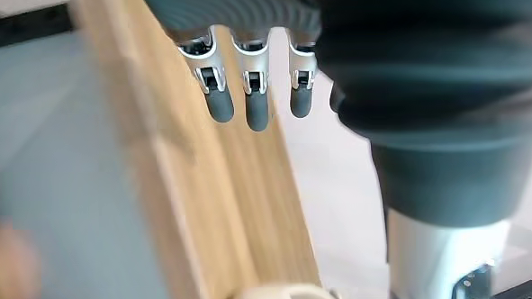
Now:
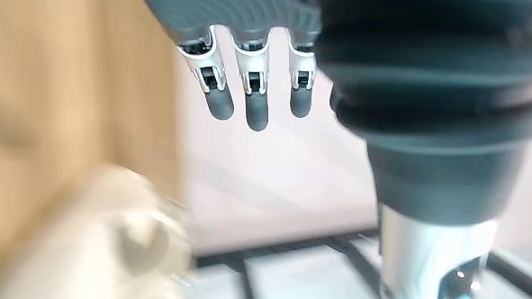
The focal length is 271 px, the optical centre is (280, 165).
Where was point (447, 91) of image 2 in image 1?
on the gripper
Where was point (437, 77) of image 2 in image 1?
on the gripper
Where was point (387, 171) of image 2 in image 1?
on the gripper
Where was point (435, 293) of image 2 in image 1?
on the gripper
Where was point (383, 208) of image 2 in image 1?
on the gripper
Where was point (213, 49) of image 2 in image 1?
on the gripper
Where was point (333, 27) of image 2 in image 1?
on the gripper
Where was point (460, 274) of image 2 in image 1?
on the gripper
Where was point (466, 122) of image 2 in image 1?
on the gripper
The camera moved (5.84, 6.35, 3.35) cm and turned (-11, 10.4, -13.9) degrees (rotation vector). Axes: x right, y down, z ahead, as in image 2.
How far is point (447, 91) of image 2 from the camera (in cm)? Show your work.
In image 1: it moves with the camera, so can't triangulate
Depth ≈ 4.4 cm
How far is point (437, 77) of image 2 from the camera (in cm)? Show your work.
In image 1: it moves with the camera, so can't triangulate
Depth ≈ 4.4 cm
